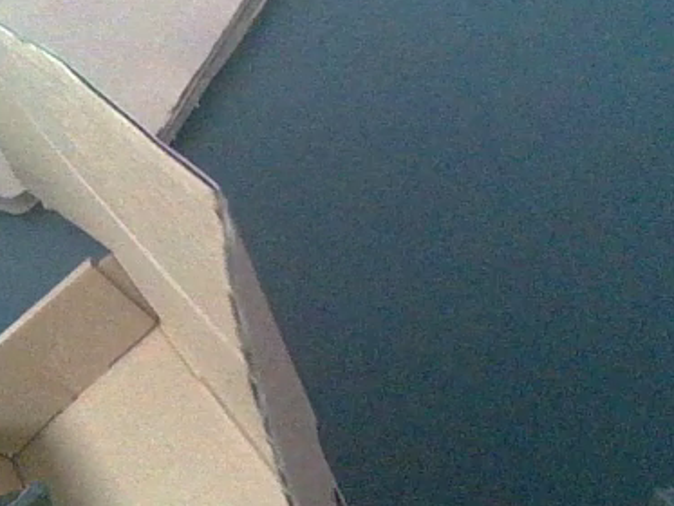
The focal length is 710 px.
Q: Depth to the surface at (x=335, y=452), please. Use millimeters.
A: 257 mm
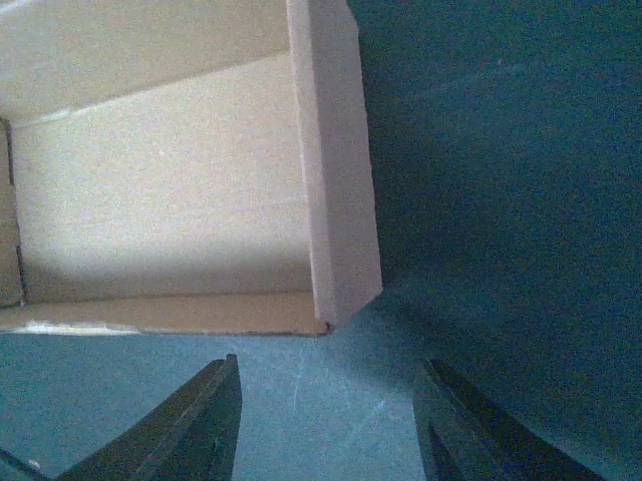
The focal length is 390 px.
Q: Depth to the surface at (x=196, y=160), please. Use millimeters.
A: 157 mm
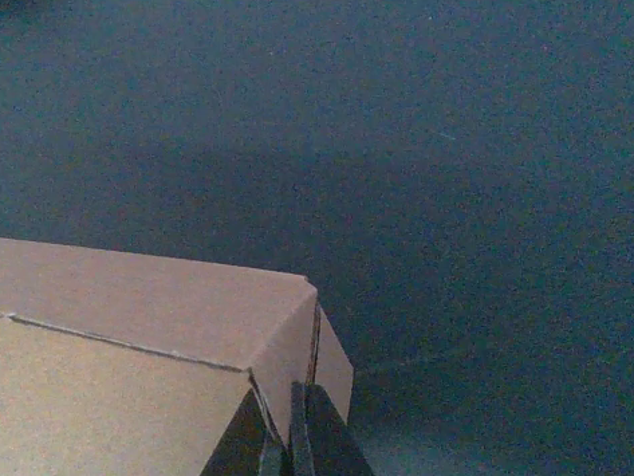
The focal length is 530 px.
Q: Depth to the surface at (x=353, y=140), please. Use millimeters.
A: 214 mm
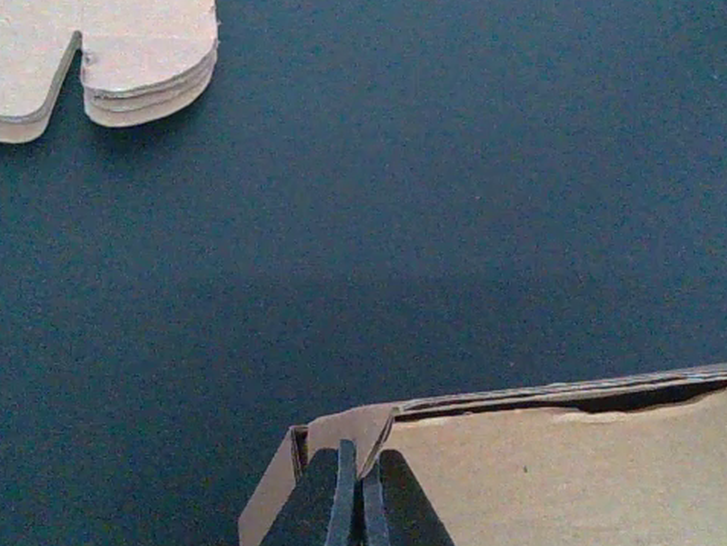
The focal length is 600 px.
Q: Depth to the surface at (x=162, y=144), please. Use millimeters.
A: 254 mm
